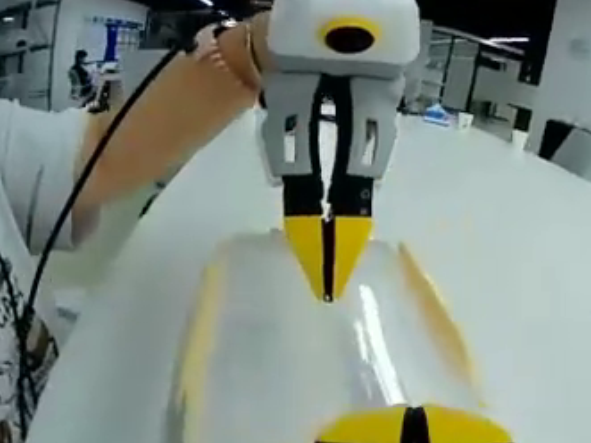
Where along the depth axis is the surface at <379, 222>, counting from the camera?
51.5 cm
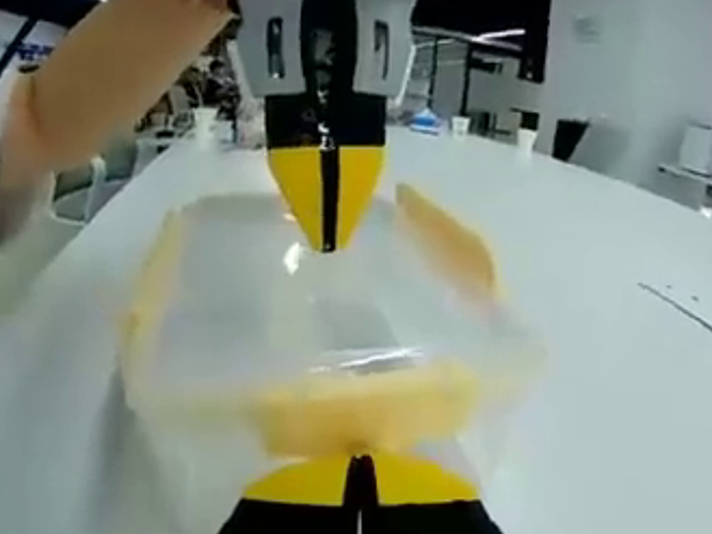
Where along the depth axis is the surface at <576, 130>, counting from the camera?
259.9 cm
